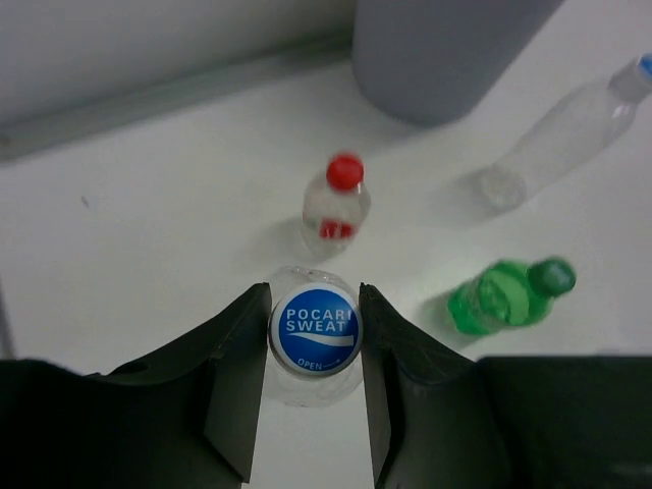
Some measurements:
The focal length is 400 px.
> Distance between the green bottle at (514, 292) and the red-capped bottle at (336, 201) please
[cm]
17.0
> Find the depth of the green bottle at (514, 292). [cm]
33.6
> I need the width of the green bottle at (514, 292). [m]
0.059
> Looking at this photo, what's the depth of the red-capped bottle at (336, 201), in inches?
13.4
